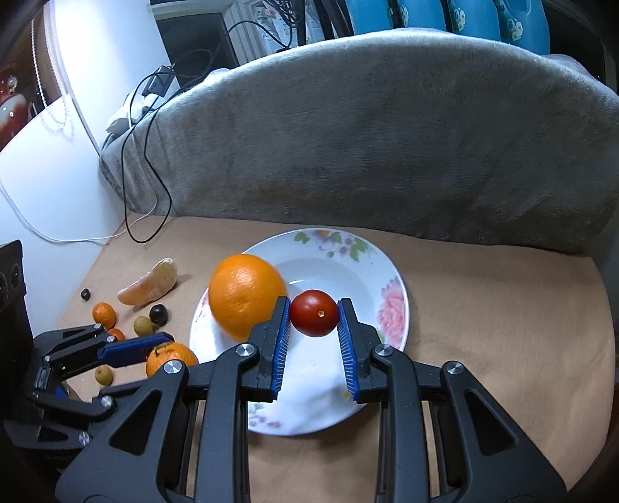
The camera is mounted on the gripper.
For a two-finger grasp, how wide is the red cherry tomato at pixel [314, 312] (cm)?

Probably around 2.4 cm.

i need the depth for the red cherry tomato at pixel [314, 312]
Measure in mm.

Somewhere near 107 mm.

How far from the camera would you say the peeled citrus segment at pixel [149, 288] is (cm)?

Its depth is about 24.8 cm.

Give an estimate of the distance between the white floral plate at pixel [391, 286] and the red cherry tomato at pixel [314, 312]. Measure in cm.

~7.9 cm

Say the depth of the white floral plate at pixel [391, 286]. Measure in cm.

It's roughly 16.3 cm from the lens.

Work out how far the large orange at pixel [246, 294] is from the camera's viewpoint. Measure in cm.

Approximately 15.6 cm.

